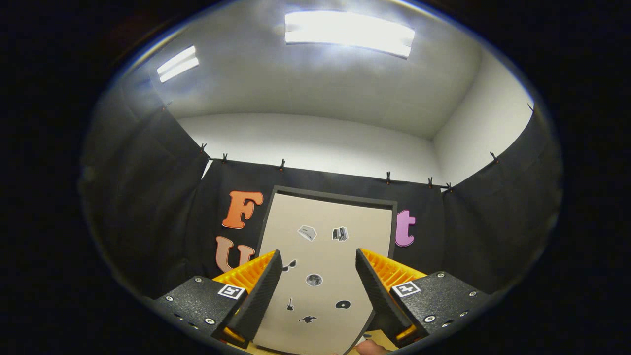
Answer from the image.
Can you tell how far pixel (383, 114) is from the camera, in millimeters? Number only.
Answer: 1785
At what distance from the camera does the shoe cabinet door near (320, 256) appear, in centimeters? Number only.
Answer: 41.8
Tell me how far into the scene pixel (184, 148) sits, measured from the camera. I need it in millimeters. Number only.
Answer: 816
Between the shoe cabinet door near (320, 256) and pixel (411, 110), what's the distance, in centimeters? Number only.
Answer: 208.4
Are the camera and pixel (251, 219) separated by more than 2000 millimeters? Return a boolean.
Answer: False
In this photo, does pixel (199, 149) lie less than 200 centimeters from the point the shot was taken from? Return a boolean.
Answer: True
